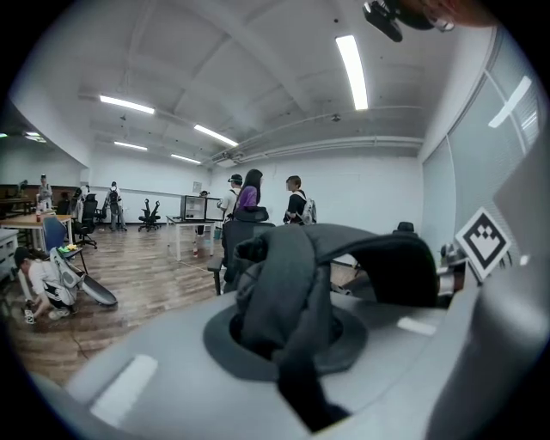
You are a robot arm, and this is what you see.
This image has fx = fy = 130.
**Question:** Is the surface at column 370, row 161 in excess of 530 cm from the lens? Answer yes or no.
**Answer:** no

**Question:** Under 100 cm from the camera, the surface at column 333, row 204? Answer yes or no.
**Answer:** no

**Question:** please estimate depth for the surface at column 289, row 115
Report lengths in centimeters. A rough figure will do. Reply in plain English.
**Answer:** The z-distance from the camera to the surface at column 289, row 115 is 303 cm.

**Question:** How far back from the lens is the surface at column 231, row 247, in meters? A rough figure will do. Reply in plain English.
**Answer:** The surface at column 231, row 247 lies at roughly 1.17 m from the camera.

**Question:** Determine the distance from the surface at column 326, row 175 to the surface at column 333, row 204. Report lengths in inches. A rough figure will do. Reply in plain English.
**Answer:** A straight line from the surface at column 326, row 175 to the surface at column 333, row 204 would be 30 in long.

